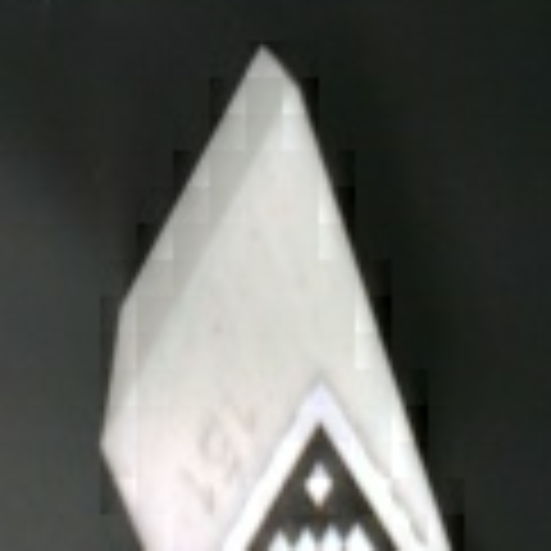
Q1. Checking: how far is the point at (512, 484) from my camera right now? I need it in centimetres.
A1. 13.9 cm

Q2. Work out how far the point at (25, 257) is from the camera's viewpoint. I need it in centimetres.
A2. 12.1 cm

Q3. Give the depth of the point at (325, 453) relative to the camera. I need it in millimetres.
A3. 95 mm

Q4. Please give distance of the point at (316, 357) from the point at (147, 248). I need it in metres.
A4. 0.041 m

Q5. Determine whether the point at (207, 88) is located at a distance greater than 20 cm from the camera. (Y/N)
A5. N

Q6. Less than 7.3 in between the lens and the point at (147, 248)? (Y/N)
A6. Y

